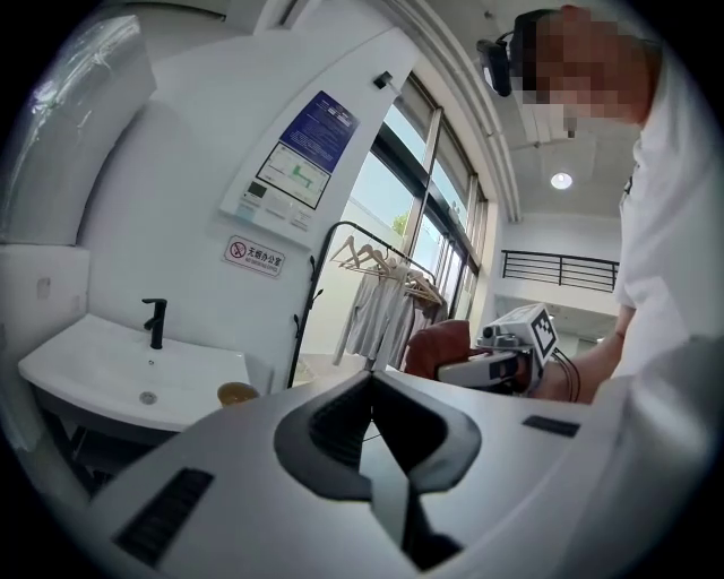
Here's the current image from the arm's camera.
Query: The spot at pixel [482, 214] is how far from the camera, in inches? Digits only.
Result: 139.3
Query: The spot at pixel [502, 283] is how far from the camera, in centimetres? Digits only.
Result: 365.0
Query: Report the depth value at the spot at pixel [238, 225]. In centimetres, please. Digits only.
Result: 58.2
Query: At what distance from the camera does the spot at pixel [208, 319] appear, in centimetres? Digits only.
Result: 54.2
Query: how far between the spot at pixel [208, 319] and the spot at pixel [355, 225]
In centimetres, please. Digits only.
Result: 82.6
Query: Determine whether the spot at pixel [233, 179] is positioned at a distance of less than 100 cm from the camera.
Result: Yes.
